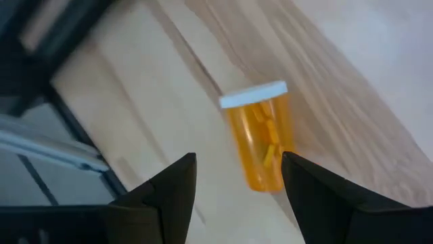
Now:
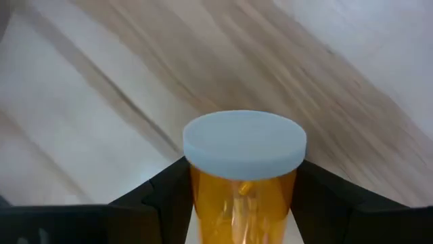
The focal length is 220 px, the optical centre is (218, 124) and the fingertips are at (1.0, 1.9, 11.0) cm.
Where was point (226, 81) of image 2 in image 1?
[269, 61]
